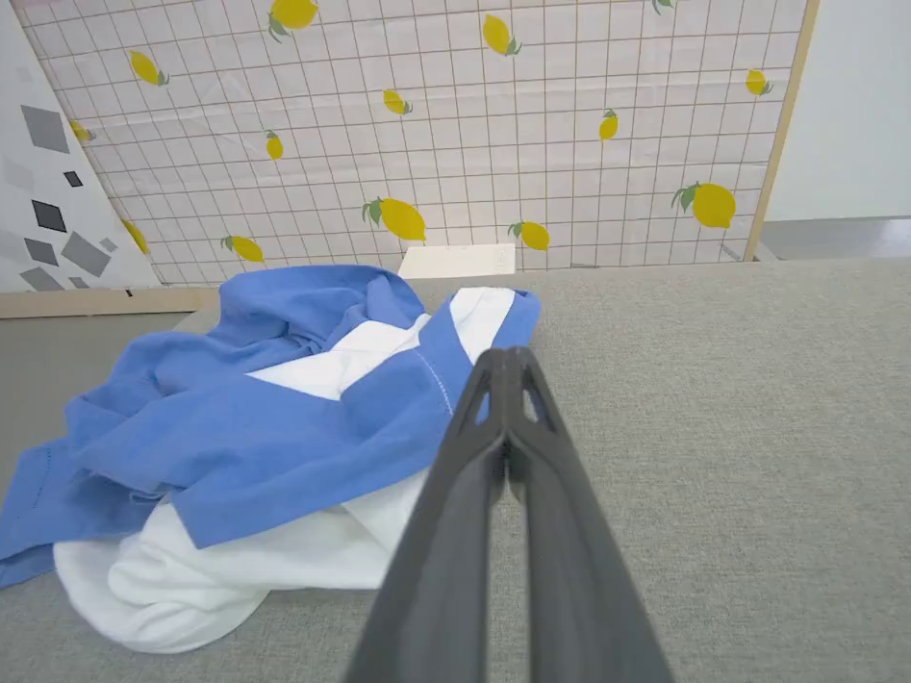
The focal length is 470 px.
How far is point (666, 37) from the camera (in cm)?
71.1
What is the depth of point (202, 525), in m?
0.175
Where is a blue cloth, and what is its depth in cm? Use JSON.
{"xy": [261, 453], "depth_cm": 19.0}
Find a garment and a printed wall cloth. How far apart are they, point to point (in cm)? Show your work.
Garment: pixel (163, 593), depth ≈ 18.5 cm
Printed wall cloth: pixel (338, 131), depth ≈ 82.0 cm
Gap across the image ≈ 47.6 cm
Depth gap = 82.0 - 18.5 = 63.5 cm
Distance = √(gap across the image² + depth gap²) = √(47.6² + 63.5²) = 79.4 cm
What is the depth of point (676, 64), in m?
0.734
